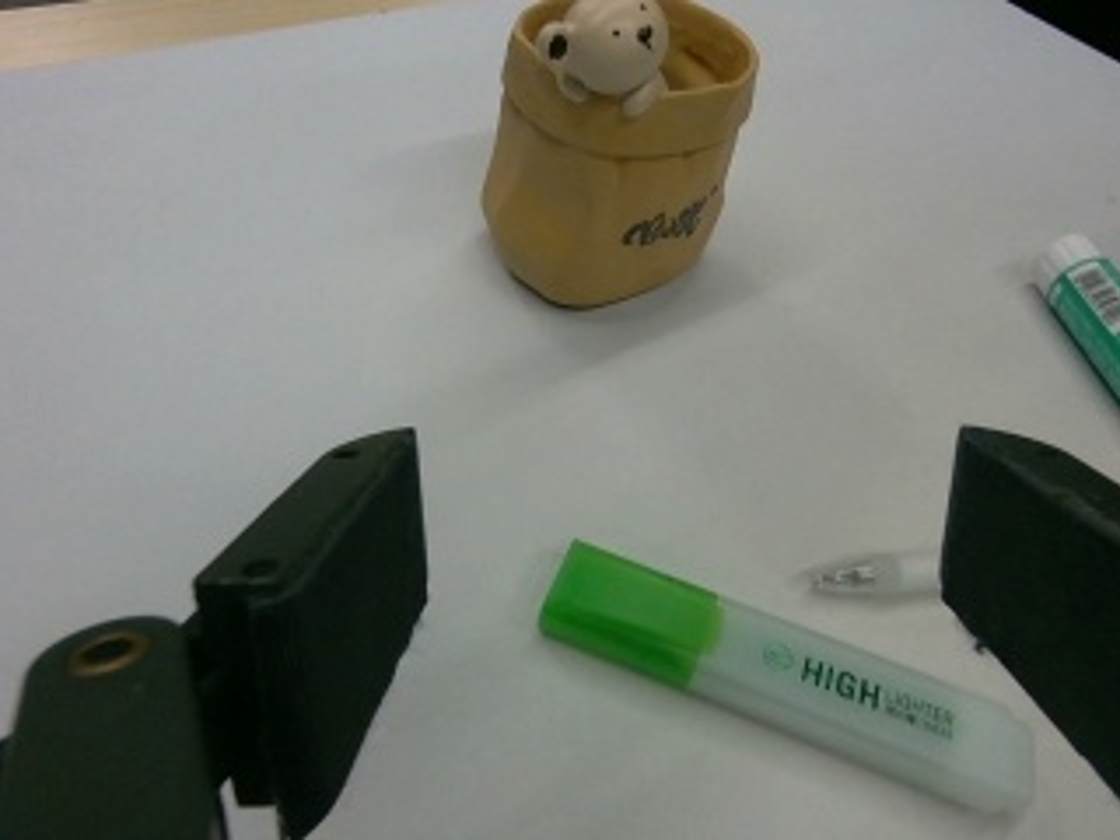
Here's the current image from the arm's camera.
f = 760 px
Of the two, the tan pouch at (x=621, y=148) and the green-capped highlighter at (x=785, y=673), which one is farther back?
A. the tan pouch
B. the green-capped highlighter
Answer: A
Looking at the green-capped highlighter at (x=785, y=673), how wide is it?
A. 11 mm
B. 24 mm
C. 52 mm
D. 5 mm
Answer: B
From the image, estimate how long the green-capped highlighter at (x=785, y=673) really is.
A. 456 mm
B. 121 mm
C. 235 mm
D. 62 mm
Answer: B
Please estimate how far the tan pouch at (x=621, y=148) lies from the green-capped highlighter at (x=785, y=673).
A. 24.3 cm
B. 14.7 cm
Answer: B
